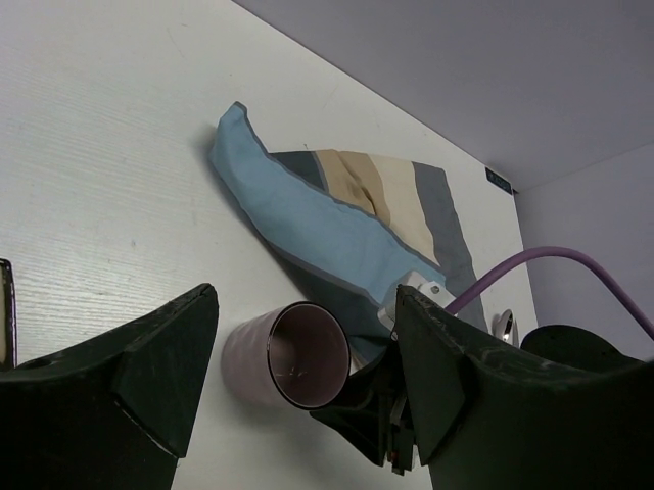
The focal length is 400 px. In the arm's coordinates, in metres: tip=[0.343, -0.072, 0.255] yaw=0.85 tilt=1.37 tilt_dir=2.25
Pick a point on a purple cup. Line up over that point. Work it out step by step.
Purple cup: pixel (287, 356)
Spot straight below the gripper: (119, 364)
Gap right in the picture ≈ 0.157 m
Gap up in the picture ≈ 0.022 m
Picture right, in the arm's axes = (cos(yaw), sin(yaw)) = (cos(0.85), sin(0.85)) = (0.660, 0.751)
Picture up, in the arm's axes = (-sin(yaw), cos(yaw)) = (-0.751, 0.660)
Move = gap right × picture right + gap up × picture up = 0.157 × (0.660, 0.751) + 0.022 × (-0.751, 0.660) = (0.087, 0.132) m
New position = tip + move = (0.343, -0.072) + (0.087, 0.132) = (0.430, 0.060) m
Length of the move = √(0.087² + 0.132²) = 0.158 m
Lined up before the move (within 0.02 m)? 0.158 ≥ 0.02, so no
